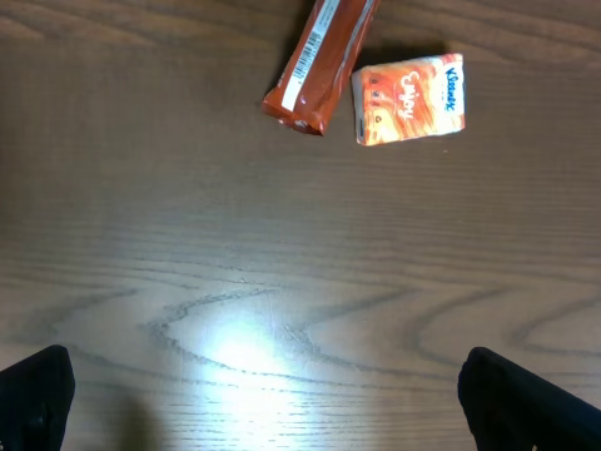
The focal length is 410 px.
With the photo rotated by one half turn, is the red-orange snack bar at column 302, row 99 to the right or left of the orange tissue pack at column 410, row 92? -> right
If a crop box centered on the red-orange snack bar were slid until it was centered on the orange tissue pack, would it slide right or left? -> right
